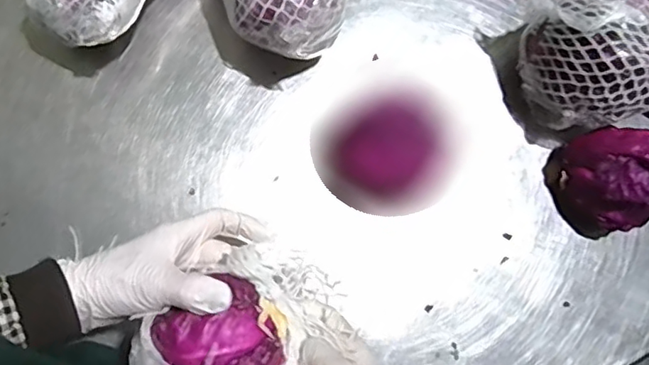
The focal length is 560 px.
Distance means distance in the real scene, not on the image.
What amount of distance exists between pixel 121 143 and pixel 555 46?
40.9 cm

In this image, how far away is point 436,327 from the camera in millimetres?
547

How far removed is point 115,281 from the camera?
0.392m

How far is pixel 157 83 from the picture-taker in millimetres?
547

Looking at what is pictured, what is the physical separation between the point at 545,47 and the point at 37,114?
1.574 feet

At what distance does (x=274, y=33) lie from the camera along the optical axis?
1.568 ft

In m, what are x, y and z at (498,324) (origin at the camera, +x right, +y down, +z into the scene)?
(0.157, 0.129, 0.555)

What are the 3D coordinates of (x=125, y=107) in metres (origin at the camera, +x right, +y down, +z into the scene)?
(-0.200, -0.075, 0.539)

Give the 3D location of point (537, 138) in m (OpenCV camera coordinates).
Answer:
(0.208, -0.046, 0.584)

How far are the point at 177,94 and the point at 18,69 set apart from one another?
16.1 cm

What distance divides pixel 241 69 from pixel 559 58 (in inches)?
11.53

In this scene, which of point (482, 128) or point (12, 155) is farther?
point (482, 128)

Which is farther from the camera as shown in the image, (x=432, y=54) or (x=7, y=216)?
(x=432, y=54)

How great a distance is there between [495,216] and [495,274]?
0.055m

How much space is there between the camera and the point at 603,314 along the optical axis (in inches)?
22.41

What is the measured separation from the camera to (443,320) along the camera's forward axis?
0.549 metres

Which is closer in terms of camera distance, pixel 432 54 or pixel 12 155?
pixel 12 155

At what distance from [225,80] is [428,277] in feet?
0.902

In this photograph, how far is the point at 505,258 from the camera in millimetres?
563

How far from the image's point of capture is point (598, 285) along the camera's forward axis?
572mm

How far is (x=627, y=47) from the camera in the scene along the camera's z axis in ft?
1.569
